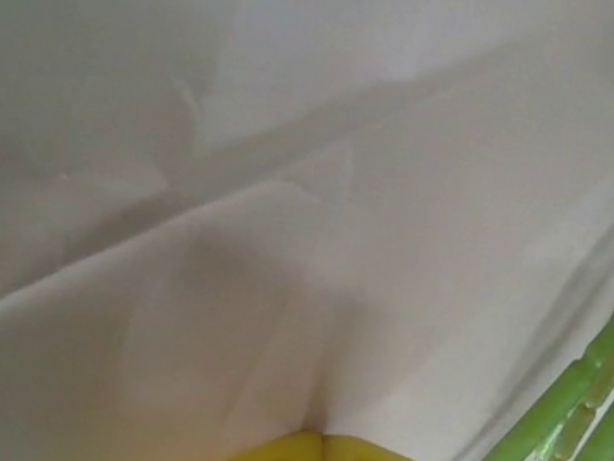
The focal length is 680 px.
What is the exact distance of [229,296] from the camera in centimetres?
7.2

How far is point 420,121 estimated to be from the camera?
71mm

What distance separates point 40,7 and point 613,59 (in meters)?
0.067

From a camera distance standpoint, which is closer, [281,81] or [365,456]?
[281,81]

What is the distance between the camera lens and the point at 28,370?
6.3 centimetres

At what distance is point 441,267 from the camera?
3.50 inches

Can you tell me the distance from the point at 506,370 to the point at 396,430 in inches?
0.93

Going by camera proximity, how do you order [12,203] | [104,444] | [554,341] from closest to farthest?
[12,203]
[104,444]
[554,341]

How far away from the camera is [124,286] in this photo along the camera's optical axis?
6.4 centimetres

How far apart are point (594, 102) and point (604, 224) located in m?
0.028

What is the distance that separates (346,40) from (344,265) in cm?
2.8

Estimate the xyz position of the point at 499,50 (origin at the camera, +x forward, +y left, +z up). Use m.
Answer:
(0.071, -0.021, 0.019)

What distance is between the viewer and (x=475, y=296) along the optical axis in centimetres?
9.8

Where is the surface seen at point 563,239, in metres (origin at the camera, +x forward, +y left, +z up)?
(0.102, -0.039, -0.001)

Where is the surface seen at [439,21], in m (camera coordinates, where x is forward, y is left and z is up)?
(0.064, -0.013, 0.020)

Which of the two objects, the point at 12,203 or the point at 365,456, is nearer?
the point at 12,203

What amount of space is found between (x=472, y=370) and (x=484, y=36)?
6.1 centimetres

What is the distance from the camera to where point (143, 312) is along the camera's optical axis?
67 mm

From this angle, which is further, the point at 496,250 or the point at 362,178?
the point at 496,250

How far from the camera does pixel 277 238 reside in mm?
70

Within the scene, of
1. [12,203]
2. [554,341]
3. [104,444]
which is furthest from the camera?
[554,341]

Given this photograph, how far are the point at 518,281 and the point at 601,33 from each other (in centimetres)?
3.9

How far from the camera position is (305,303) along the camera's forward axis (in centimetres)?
7.8
